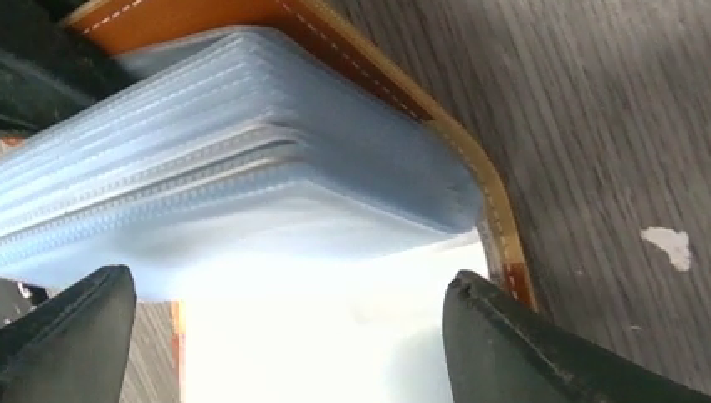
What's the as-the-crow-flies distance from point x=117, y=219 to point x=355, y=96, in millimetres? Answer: 47 mm
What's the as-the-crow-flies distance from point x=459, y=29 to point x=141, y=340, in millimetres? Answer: 141 mm
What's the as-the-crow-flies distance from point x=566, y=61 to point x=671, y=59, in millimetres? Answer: 18 mm
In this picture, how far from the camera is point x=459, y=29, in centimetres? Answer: 15.0 cm
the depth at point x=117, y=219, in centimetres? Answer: 12.4 cm
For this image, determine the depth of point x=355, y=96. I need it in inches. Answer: 4.7 in
